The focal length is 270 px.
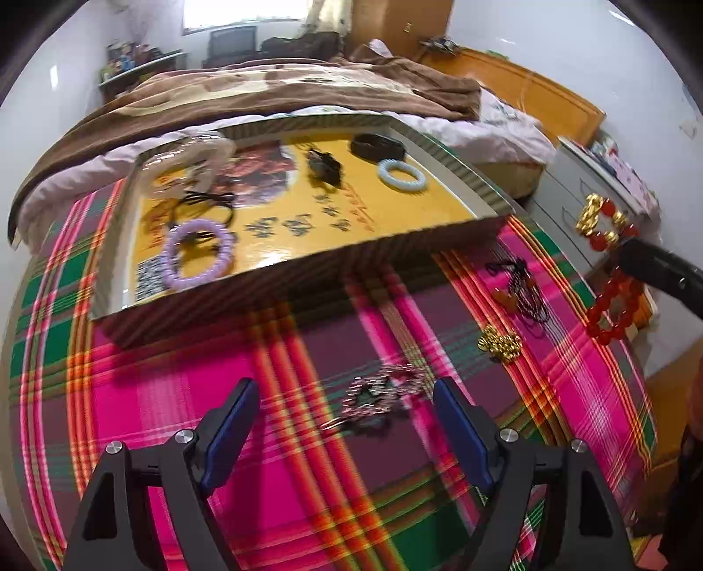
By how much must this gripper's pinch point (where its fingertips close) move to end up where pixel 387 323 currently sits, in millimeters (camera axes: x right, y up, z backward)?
(24, 25, -30)

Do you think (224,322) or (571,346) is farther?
(571,346)

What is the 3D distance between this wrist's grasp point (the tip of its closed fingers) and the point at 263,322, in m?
0.058

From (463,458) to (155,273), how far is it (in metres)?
0.205

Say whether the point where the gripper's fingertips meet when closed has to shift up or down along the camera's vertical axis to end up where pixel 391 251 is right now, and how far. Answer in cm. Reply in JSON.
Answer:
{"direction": "up", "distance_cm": 7.0}

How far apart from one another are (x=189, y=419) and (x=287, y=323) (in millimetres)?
78

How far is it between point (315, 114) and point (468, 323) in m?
0.291

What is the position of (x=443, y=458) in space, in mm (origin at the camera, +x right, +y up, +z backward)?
(50, -79, -119)

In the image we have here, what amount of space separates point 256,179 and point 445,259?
182 millimetres

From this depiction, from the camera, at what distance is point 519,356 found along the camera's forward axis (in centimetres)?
15.8

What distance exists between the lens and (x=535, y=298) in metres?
0.188

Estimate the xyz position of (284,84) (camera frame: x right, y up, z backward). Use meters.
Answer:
(-0.207, 0.728, -0.639)

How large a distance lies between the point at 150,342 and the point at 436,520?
0.187 m

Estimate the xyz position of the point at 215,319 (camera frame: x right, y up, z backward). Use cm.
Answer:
(-7.7, -0.7, -14.4)

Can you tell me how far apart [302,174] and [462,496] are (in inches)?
10.92

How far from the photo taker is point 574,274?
0.745 feet

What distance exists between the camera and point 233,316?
148 mm

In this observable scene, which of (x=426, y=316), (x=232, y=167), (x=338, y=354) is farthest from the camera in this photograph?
(x=232, y=167)

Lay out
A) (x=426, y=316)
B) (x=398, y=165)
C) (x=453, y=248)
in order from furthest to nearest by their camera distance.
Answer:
1. (x=398, y=165)
2. (x=453, y=248)
3. (x=426, y=316)

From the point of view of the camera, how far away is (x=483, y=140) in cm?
64.3

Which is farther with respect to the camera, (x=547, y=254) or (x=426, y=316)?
(x=547, y=254)

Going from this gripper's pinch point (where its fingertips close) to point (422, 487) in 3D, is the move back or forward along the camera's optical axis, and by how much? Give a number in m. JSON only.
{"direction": "back", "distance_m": 0.021}

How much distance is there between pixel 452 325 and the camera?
0.544 ft

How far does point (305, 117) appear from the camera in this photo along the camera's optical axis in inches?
10.45

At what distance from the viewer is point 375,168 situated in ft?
0.848

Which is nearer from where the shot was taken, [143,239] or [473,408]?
[473,408]

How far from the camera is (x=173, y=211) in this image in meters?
0.188
